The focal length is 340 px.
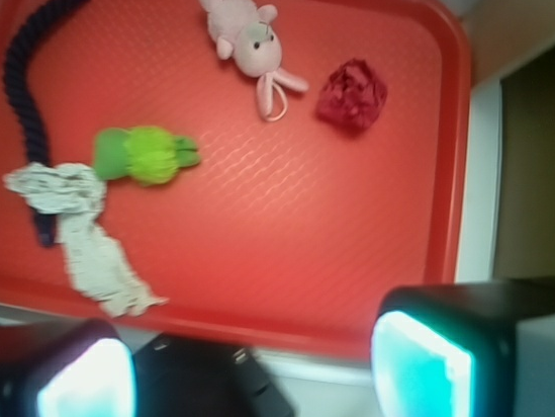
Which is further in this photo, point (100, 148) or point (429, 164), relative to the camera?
point (429, 164)

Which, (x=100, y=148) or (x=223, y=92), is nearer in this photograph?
(x=100, y=148)

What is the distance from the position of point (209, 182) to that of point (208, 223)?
0.031 m

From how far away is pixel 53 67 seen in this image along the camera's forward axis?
0.254 metres

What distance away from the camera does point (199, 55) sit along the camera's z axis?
266 millimetres

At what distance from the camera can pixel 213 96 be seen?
0.864ft

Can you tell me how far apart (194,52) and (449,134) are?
0.216m

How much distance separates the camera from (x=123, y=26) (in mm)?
262

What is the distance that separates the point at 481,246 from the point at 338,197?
5.19 inches

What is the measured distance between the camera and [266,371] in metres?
0.232

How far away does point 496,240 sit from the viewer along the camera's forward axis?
0.283m

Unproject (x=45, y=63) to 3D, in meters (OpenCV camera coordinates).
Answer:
(-0.189, -0.120, 0.254)

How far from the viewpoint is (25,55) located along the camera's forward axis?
0.802 feet

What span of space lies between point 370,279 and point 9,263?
0.282 m

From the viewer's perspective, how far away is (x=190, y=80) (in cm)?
26.3

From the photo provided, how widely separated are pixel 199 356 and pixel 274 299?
2.69 inches

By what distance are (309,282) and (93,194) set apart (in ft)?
0.576

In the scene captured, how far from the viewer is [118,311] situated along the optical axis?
23.0 centimetres

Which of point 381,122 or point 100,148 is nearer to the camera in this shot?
point 100,148

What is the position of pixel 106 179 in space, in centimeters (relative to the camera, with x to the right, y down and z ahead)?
(-13.1, -2.3, 24.7)

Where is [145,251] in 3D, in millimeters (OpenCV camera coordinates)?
(-100, 32, 246)
